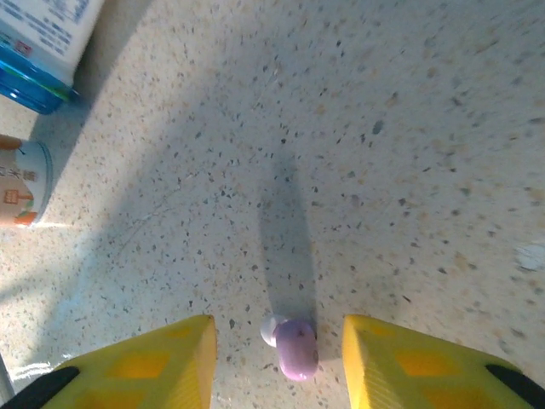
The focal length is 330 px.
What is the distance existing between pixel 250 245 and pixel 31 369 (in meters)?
0.230

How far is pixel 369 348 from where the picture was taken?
7.0cm

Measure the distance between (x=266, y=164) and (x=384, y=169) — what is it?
53mm

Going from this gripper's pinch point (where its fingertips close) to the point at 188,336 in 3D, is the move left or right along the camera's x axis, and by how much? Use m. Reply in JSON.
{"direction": "left", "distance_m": 0.021}

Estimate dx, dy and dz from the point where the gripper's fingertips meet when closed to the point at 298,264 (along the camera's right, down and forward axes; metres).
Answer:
(0.009, -0.011, 0.044)

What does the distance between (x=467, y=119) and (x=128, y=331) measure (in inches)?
7.84

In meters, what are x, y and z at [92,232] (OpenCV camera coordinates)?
(-0.123, 0.016, 0.225)

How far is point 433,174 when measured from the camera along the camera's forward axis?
113 millimetres

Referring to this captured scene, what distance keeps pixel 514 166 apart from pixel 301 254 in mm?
78

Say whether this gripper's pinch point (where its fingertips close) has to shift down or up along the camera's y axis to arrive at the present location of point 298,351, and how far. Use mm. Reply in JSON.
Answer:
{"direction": "down", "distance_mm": 17}

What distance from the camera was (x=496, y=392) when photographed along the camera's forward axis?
5.5cm

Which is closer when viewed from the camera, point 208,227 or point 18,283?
point 208,227

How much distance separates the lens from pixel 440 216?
11.0cm

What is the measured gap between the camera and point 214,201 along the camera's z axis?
0.166m

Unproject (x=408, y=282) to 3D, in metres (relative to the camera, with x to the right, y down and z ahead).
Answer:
(0.046, 0.026, 0.114)

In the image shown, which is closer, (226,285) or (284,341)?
(284,341)

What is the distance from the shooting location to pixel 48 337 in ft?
0.799

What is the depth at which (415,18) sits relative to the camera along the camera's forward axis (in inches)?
4.76

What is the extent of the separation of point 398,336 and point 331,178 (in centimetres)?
7.1

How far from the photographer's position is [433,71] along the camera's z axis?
0.116 metres

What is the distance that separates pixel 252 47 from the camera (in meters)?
0.163

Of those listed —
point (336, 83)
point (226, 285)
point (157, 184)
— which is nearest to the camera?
point (336, 83)

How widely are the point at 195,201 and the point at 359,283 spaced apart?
9.4 cm

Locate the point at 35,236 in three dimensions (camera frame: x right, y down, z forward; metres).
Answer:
(-0.196, 0.023, 0.271)

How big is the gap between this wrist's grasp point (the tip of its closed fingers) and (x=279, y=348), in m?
0.035

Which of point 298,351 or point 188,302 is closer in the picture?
point 298,351

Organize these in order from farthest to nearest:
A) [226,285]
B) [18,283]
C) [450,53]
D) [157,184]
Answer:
[18,283]
[157,184]
[226,285]
[450,53]
